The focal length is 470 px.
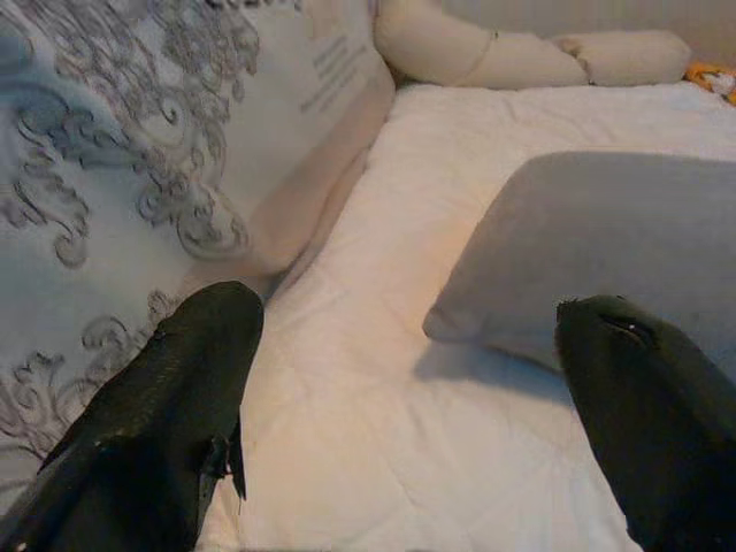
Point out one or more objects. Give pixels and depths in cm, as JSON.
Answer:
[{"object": "pillow", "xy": [597, 230], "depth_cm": 32.3}]

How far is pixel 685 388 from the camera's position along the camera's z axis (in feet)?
0.216

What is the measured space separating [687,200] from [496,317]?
158 mm

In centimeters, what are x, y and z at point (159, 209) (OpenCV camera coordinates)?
(-13.7, -4.2, 30.1)

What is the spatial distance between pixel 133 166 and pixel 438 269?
0.311 m

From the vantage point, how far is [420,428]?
33.8 cm

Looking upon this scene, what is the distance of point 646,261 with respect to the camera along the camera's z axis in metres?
0.299

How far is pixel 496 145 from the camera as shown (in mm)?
797

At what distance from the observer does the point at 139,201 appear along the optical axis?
0.284m

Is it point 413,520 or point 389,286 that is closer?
point 413,520

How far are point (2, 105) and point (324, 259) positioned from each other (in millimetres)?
337

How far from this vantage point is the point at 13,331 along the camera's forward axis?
20.9cm

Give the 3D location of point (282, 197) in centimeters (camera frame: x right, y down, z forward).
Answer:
(-9.5, -8.3, 49.7)

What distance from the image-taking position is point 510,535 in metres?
0.287

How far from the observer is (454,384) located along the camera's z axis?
0.365 metres

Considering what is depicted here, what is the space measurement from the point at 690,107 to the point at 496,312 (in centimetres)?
89.7

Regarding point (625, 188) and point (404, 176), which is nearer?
point (625, 188)

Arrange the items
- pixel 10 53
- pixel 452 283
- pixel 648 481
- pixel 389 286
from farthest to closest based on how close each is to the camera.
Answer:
pixel 389 286 → pixel 452 283 → pixel 10 53 → pixel 648 481
